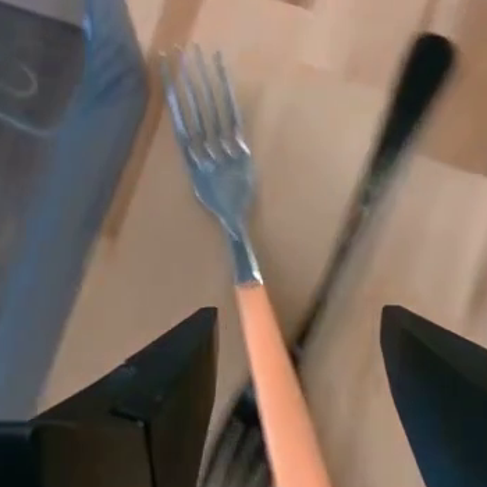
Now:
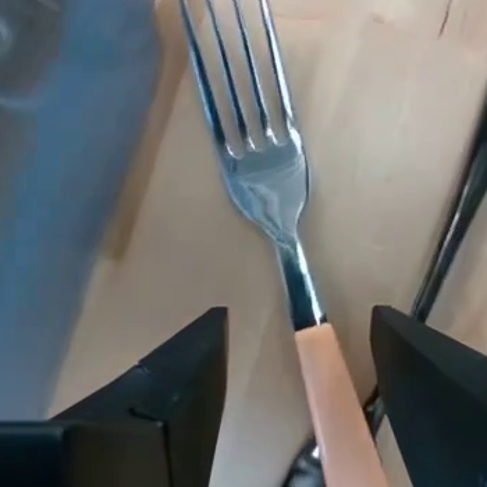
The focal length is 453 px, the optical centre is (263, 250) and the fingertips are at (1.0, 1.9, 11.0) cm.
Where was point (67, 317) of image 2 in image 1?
[73, 282]
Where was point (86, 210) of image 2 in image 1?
[91, 203]
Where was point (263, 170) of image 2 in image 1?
[219, 173]
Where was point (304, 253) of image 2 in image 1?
[246, 233]
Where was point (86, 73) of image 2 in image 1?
[94, 108]
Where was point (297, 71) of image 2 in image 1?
[245, 104]
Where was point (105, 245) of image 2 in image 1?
[103, 227]
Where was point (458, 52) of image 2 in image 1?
[362, 90]
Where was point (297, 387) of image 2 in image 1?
[238, 331]
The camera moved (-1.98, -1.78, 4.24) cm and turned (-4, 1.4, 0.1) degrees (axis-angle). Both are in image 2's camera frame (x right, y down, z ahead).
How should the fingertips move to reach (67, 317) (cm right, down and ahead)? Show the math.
Same point in image 1: (73, 282)
Lens distortion: small
Without the rotation = (73, 282) rotated by (4, -1.4, -0.1) degrees = (60, 251)
Shift in y = 251 - 317 = -66 px
Pixels from centre = 251 - 250 = 1 px
Depth = (focal length × move down - pixels from centre × move ahead) / shift = (453 × (-1.78) - 1 × 4.24) / (-66) = (-806.34 - 4.24) / (-66) = -810.58 / (-66) = 12.3 cm
Right of the camera = (x - centre x) × depth / focal length = (67 - 263) × 12.3 / 453 = -5.3 cm
Down from the camera = (y - centre y) × depth / focal length = (317 - 250) × 12.3 / 453 = 1.8 cm
From the fingertips = (right, down, depth) - fingertips = (-5.3, 1.8, 12.3) - (1.0, 1.9, 11.0) = (-6.3, -0.1, 1.3) cm
Between the fingers? no
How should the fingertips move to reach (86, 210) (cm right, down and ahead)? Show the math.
Same point in image 1: (91, 203)
Lens distortion: small
Without the rotation = (91, 203) rotated by (4, -1.4, -0.1) degrees = (76, 170)
Shift in y = 170 - 210 = -40 px
Pixels from centre = 170 - 250 = -80 px
Depth = (focal length × move down - pixels from centre × move ahead) / shift = (453 × (-1.78) - (-80) × 4.24) / (-40) = (-806.34 - (-339.2)) / (-40) = -467.14 / (-40) = 11.7 cm
Right of the camera = (x - centre x) × depth / focal length = (86 - 263) × 11.7 / 453 = -4.6 cm
Down from the camera = (y - centre y) × depth / focal length = (210 - 250) × 11.7 / 453 = -1.0 cm
From the fingertips = (right, down, depth) - fingertips = (-4.6, -1.0, 11.7) - (1.0, 1.9, 11.0) = (-5.6, -2.9, 0.7) cm
Between the fingers? no
